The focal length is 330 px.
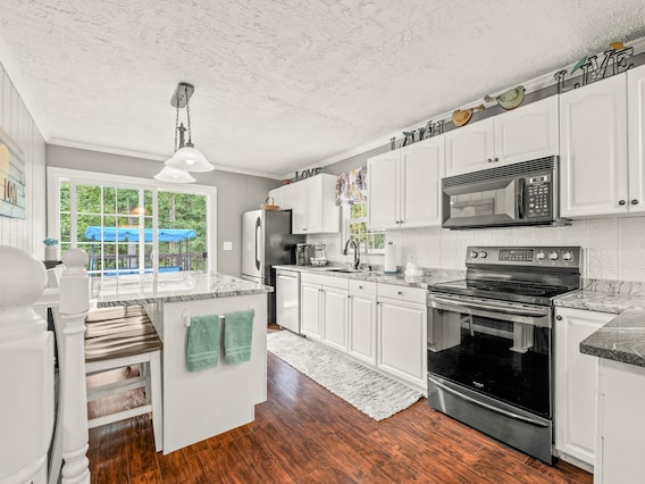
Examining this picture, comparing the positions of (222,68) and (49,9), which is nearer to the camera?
(49,9)

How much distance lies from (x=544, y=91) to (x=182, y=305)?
2856 millimetres

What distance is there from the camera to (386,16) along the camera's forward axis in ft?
5.80

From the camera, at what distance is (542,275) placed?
2.26 m

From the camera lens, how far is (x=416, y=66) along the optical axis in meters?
2.24

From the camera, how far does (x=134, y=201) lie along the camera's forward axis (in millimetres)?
4364

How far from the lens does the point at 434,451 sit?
1878 millimetres

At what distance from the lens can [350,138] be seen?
146 inches

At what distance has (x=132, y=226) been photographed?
4325 mm

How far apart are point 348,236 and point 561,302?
107 inches

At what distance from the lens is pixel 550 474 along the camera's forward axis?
1685 mm

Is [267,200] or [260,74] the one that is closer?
[260,74]

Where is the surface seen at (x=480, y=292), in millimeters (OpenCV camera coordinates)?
(991, 316, 2055)

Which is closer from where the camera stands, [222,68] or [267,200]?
[222,68]

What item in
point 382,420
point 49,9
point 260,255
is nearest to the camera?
point 49,9

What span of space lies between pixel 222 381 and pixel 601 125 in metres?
2.68

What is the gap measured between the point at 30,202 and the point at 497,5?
3.76 m

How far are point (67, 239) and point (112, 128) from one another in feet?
4.88

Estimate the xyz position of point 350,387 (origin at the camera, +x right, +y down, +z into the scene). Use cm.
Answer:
(23, 118, 268)

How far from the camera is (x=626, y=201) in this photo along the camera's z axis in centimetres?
176

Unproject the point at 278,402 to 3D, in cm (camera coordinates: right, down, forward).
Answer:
(-32, 119, 247)

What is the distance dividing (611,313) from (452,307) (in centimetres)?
83

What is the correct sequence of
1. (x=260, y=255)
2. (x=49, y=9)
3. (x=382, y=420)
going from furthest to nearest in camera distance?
(x=260, y=255), (x=382, y=420), (x=49, y=9)
